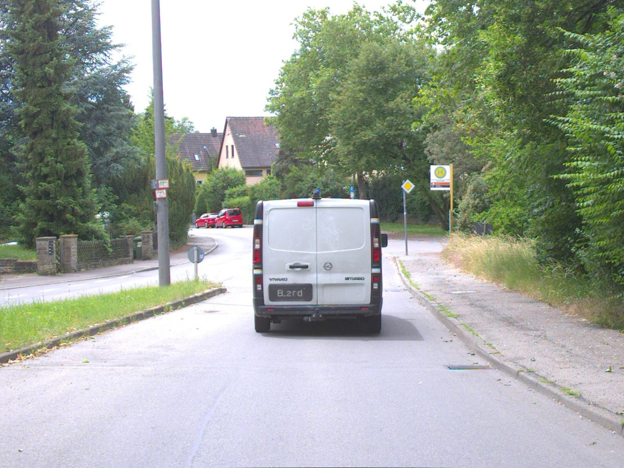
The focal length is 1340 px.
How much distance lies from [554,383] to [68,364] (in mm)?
5481

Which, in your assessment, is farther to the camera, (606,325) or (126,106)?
(126,106)

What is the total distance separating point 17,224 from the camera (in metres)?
64.3

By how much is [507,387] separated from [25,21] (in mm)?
55981

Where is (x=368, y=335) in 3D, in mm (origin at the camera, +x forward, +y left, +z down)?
(19345, -819, 1455)

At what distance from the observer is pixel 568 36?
59.3 feet

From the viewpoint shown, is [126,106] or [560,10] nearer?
[560,10]

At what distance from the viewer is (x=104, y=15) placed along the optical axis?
64.7 meters

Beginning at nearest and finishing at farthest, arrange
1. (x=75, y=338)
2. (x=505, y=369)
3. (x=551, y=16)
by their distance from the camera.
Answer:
(x=505, y=369) < (x=75, y=338) < (x=551, y=16)

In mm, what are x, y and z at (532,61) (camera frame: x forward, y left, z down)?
(18821, -3111, -2423)

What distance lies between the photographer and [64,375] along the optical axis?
13.6 m

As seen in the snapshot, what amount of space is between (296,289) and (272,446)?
9.12 meters

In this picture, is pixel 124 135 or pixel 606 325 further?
pixel 124 135

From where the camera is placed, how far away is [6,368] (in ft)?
46.3

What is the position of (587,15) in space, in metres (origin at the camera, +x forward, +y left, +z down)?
(18.60, -3.85, -3.04)

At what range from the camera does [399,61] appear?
258ft

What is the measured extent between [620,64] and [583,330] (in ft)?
12.4

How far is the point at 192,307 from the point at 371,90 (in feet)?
174

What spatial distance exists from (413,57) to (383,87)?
8.19 ft

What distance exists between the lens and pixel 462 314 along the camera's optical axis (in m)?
21.6

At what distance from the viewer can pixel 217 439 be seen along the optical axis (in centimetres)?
929

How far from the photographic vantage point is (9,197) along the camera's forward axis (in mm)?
65125

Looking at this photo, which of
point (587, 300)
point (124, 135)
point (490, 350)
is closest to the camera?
point (490, 350)
